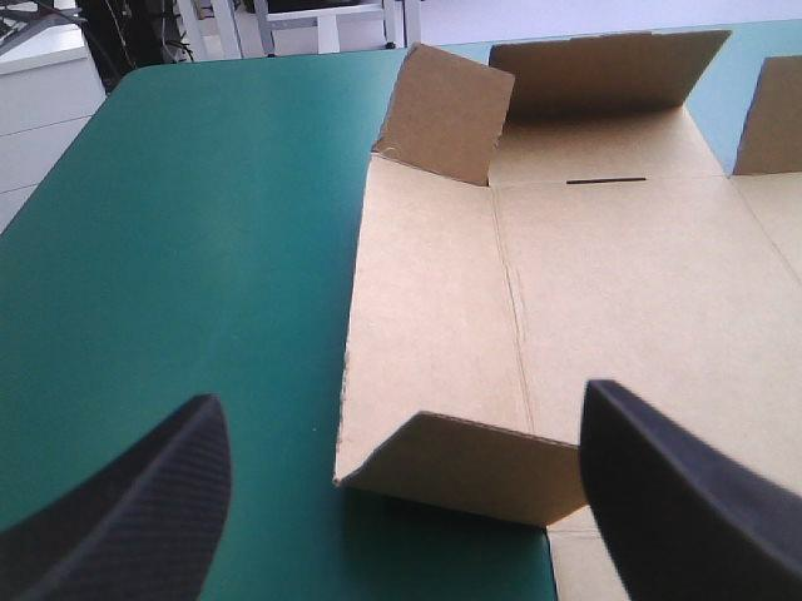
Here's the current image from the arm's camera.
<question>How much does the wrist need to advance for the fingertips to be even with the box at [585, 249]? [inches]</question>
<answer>11.9 inches.</answer>
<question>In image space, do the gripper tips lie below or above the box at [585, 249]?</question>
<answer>Below.</answer>
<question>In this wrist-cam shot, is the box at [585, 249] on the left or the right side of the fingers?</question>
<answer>Right.</answer>
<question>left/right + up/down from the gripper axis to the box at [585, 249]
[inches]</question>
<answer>5.2 inches right, then 2.6 inches down.</answer>
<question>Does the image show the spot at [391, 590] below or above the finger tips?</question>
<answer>Below.</answer>
